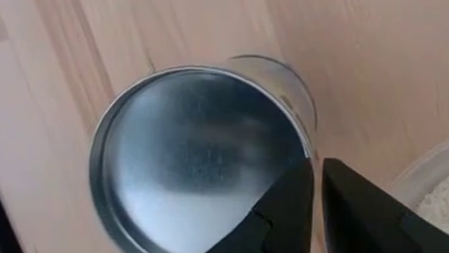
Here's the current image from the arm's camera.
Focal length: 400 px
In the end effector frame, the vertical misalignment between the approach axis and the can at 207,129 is 0.5cm up.
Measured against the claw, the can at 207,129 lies left.
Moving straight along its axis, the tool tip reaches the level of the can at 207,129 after 1.6cm.
